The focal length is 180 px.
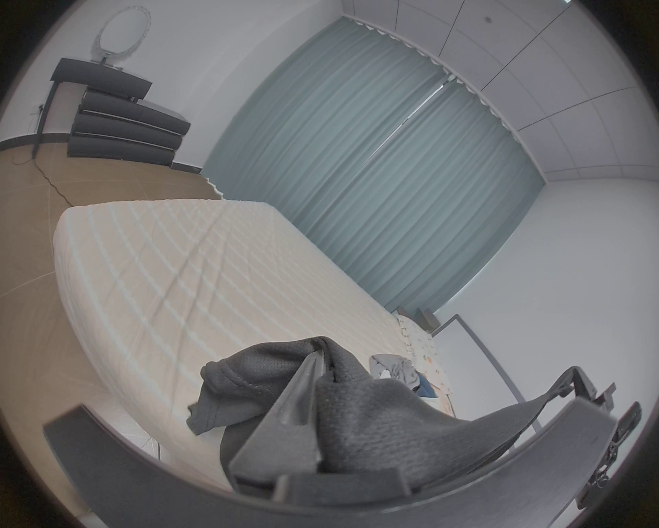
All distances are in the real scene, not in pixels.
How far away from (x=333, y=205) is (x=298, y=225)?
0.418 metres

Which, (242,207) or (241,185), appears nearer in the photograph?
(242,207)

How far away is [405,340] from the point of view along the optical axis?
126.9 centimetres

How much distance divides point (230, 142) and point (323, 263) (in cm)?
187.4

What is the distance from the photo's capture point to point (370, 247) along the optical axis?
5.812 feet

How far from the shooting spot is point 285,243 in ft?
3.647

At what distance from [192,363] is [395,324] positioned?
146.5 centimetres

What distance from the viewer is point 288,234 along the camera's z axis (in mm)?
1271

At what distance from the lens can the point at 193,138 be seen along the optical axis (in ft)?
4.791

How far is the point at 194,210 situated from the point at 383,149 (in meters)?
1.664

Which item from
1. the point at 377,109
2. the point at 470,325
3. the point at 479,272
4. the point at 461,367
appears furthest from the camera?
the point at 479,272

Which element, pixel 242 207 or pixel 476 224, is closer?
pixel 242 207

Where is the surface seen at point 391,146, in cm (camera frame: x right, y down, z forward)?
(61.1, -113.8, 149.0)

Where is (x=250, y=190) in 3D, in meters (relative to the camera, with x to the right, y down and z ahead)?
(-0.877, -0.827, 1.832)

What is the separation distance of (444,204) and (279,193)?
170.2cm

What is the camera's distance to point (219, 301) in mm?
461

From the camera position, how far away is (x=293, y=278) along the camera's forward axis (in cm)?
86.6

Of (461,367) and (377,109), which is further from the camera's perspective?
(377,109)

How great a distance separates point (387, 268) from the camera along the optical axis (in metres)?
1.795

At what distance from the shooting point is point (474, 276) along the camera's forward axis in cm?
163.3

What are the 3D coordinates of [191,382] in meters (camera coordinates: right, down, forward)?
(-0.272, 0.237, 0.259)

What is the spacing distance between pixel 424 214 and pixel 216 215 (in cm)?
172.6

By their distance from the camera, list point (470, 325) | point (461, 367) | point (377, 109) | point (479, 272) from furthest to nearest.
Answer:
point (479, 272), point (377, 109), point (470, 325), point (461, 367)
